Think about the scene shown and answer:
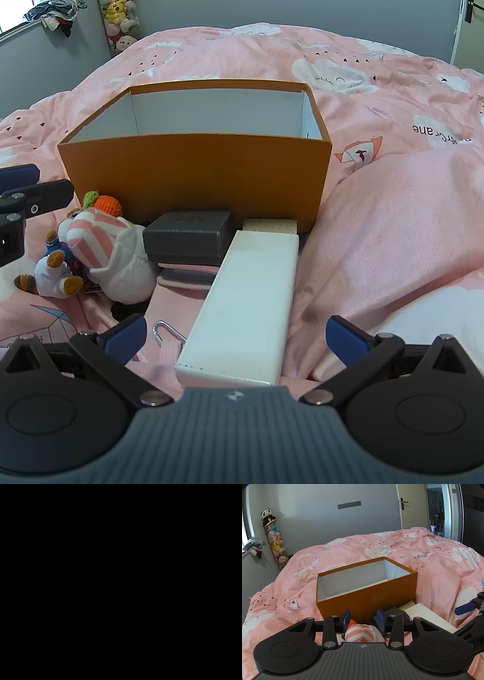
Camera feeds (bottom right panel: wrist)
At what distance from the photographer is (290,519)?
149.0cm

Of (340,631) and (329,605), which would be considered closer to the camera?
(340,631)

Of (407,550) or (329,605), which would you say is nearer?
(329,605)

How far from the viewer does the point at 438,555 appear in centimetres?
41.2

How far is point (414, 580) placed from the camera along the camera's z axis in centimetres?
32.4

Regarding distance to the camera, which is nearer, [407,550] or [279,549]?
[407,550]

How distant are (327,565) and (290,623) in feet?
1.260

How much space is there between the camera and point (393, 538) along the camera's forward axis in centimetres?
99.3

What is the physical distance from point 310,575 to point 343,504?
1.731m

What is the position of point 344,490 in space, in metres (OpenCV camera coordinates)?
(-0.335, -1.686, 1.469)

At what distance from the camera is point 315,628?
0.290ft

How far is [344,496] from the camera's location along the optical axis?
1.535 meters

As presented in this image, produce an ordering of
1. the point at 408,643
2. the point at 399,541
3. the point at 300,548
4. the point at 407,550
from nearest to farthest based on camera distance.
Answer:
the point at 408,643
the point at 407,550
the point at 399,541
the point at 300,548

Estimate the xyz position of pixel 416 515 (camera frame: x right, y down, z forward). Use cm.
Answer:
(110.6, -145.7, 183.7)

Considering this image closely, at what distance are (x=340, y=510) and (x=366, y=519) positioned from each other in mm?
503

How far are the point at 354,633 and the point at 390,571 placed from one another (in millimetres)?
340

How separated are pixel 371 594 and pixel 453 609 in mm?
248

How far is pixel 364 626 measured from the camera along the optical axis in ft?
0.759

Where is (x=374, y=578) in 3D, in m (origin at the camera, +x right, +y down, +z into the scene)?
(0.050, -0.031, 0.528)

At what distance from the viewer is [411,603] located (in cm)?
33.2

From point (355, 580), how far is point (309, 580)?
264 millimetres

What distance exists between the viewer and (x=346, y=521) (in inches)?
70.86

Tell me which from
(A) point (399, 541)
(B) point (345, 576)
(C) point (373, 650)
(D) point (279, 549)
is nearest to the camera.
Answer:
(C) point (373, 650)
